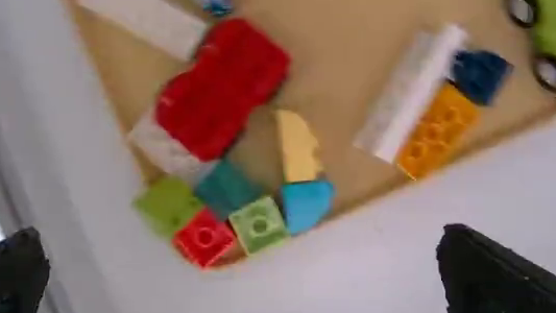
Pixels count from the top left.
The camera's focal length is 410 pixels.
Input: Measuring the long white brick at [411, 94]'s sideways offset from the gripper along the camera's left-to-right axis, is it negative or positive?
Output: positive
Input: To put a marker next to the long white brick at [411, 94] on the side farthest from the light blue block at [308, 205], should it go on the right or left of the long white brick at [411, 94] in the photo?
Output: right
